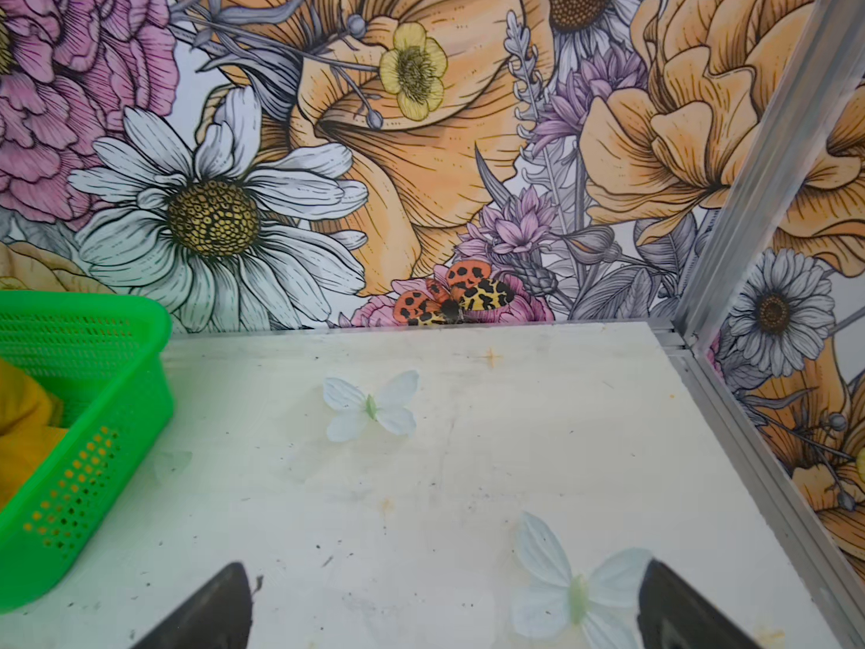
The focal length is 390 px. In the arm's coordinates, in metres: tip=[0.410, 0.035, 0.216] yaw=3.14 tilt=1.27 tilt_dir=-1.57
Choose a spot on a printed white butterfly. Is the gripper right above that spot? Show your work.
Printed white butterfly: pixel (573, 589)
Going straight down, the gripper lands: below the image
Gap right in the image: about 0.091 m
Gap up in the image: about 0.063 m
Image right, in the arm's axes = (cos(yaw), sin(yaw)) = (cos(3.14), sin(3.14)) = (-1.000, 0.002)
Image up, in the arm's axes = (-sin(yaw), cos(yaw)) = (-0.002, -1.000)
Move = gap right * image right + gap up * image up = 0.091 * (-1.000, 0.002) + 0.063 * (-0.002, -1.000) = (-0.091, -0.063) m
Goal = tip + move = (0.410, 0.035) + (-0.091, -0.063) = (0.319, -0.028) m
Length of the move = sqrt((-0.091)^2 + (-0.063)^2) = 0.111 m
Lined up (within 0.02 m)? 0.111 >= 0.02, so no
